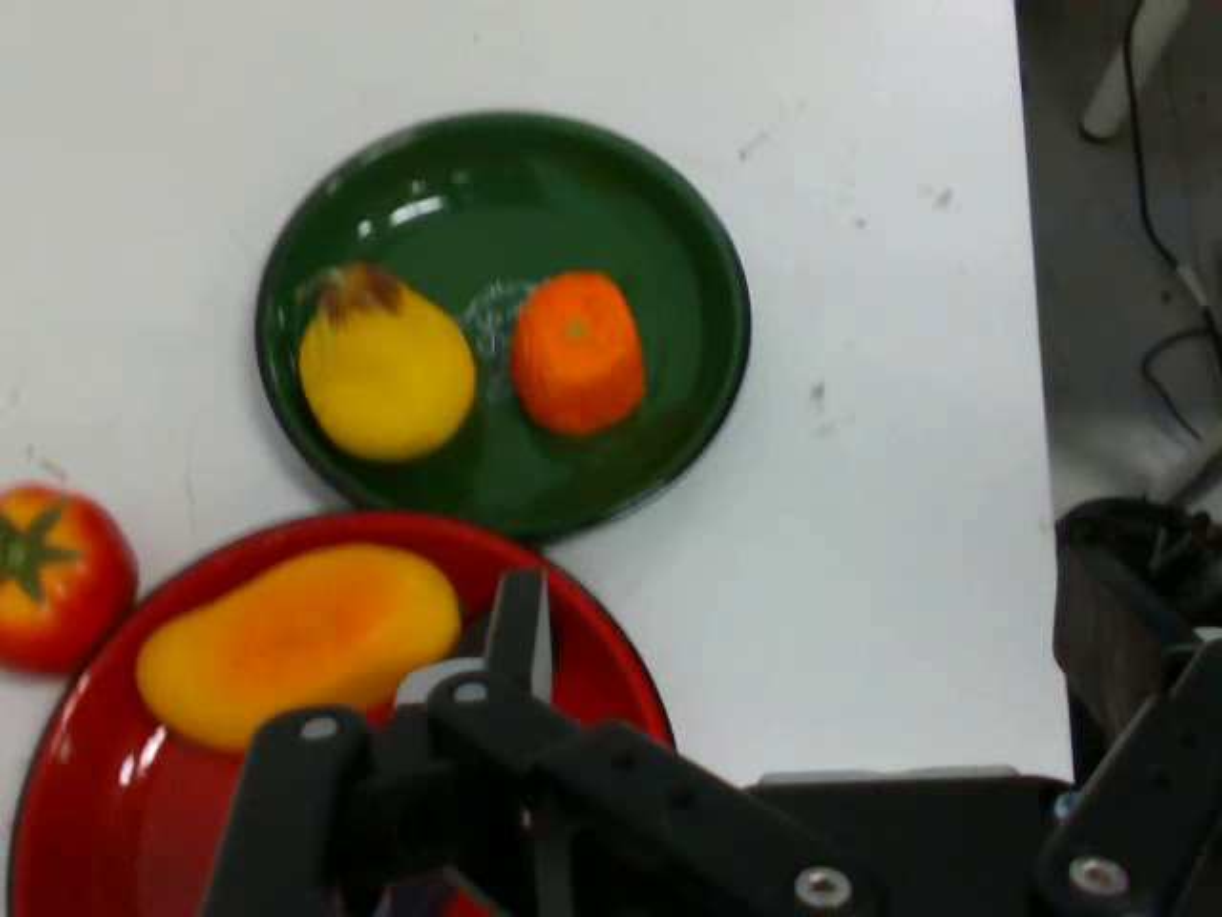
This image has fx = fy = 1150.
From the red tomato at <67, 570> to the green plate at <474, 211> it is 25.6 centimetres.
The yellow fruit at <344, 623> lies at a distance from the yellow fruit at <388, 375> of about 10.3 centimetres.
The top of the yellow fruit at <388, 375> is 9.0 centimetres above the table.
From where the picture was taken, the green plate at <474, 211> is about 57.8 centimetres away.
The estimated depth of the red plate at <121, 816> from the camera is 44.6 centimetres.
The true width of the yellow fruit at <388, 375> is 7.3 centimetres.
